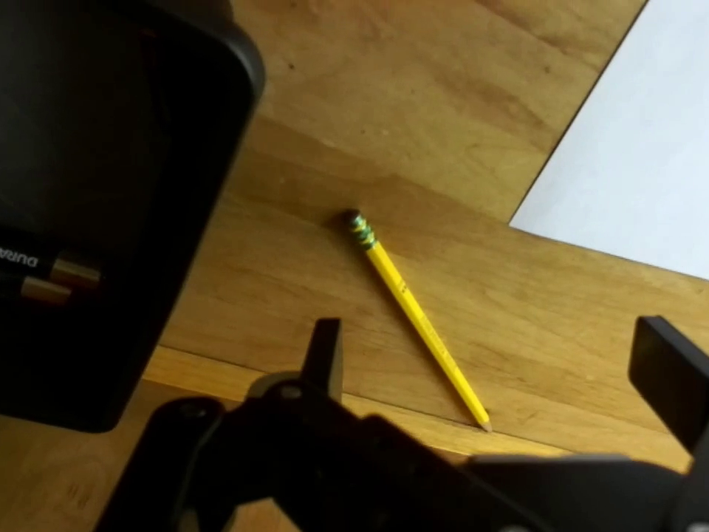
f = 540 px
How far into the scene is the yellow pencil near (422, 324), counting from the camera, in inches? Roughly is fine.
9 inches.
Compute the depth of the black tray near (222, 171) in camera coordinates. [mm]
127 millimetres.
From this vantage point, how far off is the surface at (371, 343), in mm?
250 millimetres.
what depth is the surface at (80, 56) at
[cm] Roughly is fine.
16 centimetres.
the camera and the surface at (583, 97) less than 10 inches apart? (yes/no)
Yes.
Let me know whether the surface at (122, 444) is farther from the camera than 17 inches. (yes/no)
No.
